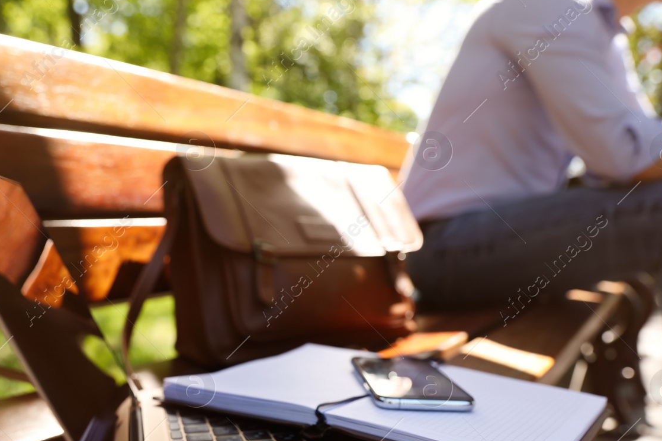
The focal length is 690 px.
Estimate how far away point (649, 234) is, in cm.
72.2
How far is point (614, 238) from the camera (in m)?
0.746
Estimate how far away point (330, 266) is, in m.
0.661
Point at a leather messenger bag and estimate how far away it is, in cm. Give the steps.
Location: (282, 257)
Edge pixels: (148, 263), (421, 242)
Size in the image = √((421 - 148)² + (263 - 242)²) = 274 px
True size ≈ 24.8 cm
Distance = focal length · true size / size in the image = 690 · 24.8 / 274 = 62.5 cm
